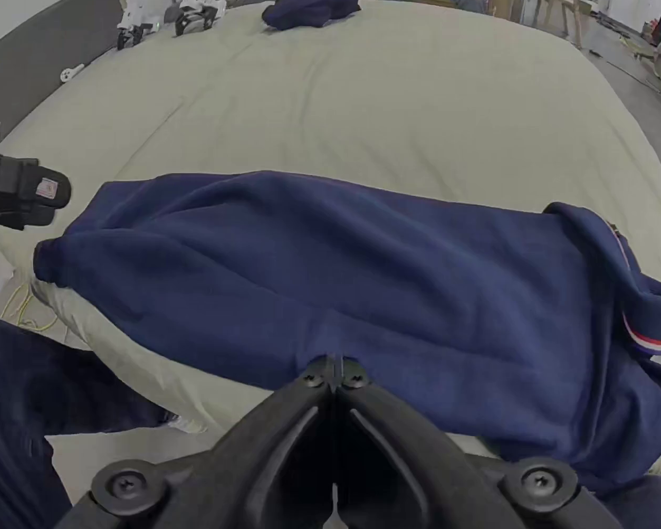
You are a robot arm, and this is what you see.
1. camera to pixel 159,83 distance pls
~0.517 m
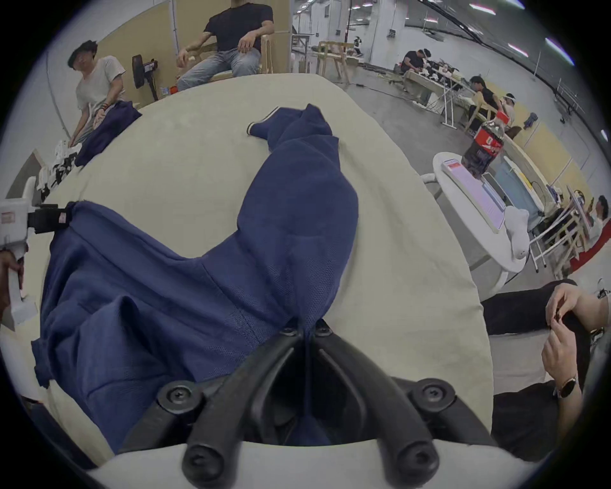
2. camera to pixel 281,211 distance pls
~0.143 m
